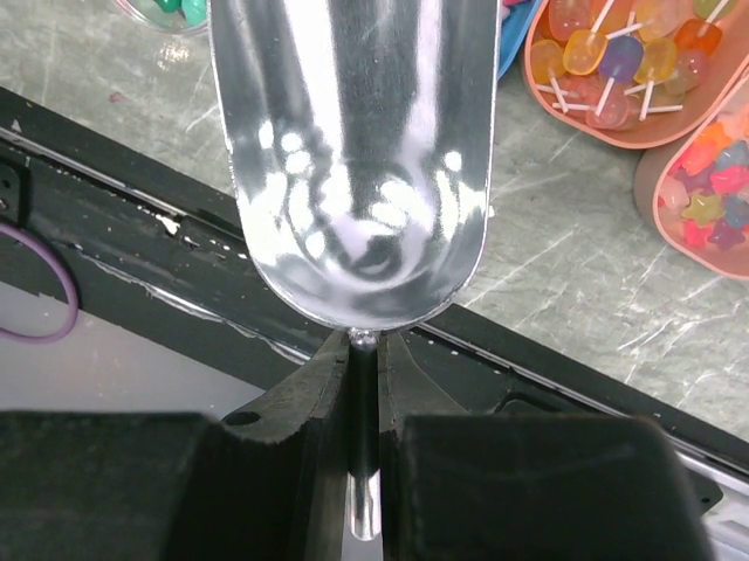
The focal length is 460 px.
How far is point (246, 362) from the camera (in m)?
0.391
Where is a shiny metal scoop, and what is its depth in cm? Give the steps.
Location: (357, 102)
Endpoints: (231, 165), (489, 165)
Apparent span = 489 - 231 = 258 px
Physical span ~ 6.2 cm
Depth = focal length * physical span / apparent span = 460 * 6.2 / 258 = 11.1 cm
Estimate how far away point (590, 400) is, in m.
0.372
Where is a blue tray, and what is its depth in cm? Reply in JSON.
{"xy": [516, 26], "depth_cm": 23.8}
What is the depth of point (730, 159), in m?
0.265
